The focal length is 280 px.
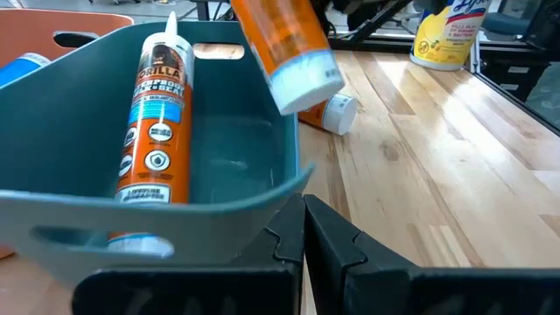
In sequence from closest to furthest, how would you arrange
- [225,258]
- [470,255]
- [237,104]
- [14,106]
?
[225,258] → [14,106] → [470,255] → [237,104]

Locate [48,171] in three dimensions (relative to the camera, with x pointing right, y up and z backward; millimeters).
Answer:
(-170, -8, -204)

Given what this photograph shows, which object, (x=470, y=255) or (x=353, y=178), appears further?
(x=353, y=178)

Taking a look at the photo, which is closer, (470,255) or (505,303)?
(505,303)

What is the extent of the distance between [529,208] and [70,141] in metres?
0.435

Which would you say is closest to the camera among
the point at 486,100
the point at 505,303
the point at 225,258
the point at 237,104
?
the point at 505,303

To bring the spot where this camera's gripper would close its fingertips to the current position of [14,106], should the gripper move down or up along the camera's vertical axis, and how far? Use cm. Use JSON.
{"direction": "up", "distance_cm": 5.3}

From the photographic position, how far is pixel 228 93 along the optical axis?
378 millimetres

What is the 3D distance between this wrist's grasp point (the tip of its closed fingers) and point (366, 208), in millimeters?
186

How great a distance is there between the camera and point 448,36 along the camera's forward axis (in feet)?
1.859

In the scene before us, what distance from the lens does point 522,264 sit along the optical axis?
23.5 cm

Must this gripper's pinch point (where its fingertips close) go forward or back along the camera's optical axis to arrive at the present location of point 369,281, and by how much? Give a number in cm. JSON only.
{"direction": "back", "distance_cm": 6.2}

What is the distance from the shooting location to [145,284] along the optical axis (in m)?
0.034

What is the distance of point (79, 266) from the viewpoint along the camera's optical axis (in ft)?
0.480

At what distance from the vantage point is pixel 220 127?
1.265ft

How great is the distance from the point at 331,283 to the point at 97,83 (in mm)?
276

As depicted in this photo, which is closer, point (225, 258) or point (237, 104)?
point (225, 258)

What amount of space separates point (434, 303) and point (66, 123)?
268mm

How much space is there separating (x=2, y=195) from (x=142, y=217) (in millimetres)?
55

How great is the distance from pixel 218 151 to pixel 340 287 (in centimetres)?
29.7

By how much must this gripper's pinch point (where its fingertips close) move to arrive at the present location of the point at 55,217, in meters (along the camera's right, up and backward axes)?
(-0.105, -0.005, -0.008)

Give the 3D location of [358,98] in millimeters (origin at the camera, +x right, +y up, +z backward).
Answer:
(130, 105, -484)

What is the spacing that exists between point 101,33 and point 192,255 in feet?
1.118

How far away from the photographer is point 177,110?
0.236 meters

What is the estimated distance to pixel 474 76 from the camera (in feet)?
1.969

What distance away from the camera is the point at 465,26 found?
551mm

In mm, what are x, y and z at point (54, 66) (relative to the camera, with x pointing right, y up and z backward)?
(-168, 69, -207)
